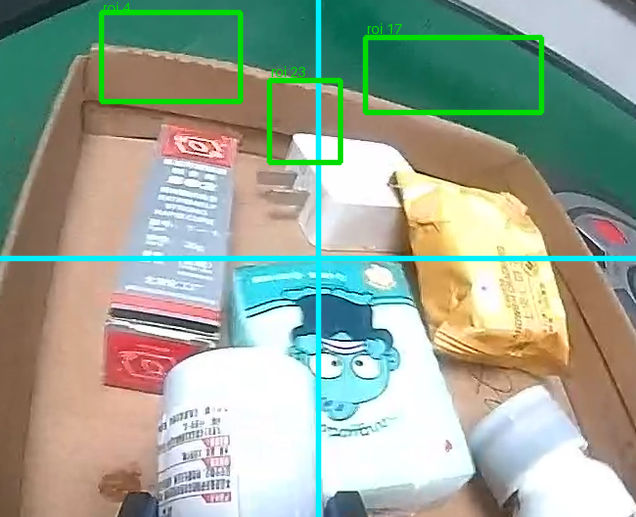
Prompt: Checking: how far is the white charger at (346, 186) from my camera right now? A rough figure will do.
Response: Roughly 0.21 m from the viewpoint.

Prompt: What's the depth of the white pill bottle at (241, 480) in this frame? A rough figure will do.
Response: 0.10 m from the camera.

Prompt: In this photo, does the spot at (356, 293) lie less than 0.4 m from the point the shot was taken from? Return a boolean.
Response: True

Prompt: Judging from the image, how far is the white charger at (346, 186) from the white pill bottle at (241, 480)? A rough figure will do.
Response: About 0.13 m.

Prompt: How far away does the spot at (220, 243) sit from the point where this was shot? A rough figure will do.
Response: The depth is 0.16 m.

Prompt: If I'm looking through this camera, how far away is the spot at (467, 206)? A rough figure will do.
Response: 0.21 m or so.

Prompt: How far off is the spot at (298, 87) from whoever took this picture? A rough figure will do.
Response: 0.23 m from the camera.

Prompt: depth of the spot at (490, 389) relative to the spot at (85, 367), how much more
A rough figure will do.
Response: I'd say 0.05 m.

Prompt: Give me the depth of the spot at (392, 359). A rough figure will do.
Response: 0.16 m.

